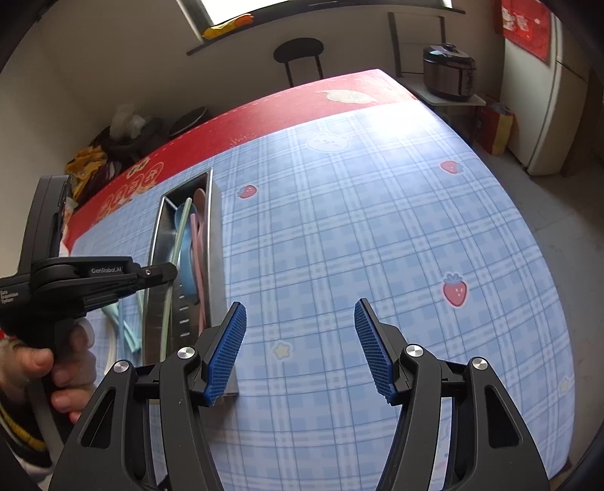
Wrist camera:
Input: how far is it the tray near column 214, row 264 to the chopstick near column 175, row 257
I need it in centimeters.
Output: 4.3 centimeters
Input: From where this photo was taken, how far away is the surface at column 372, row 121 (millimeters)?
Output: 310 millimeters
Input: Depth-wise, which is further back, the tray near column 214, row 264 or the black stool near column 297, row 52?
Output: the black stool
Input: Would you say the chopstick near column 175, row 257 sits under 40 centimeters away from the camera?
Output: yes
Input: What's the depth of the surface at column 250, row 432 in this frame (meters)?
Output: 0.156 meters
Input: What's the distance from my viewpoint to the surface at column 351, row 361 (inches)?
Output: 6.6 inches
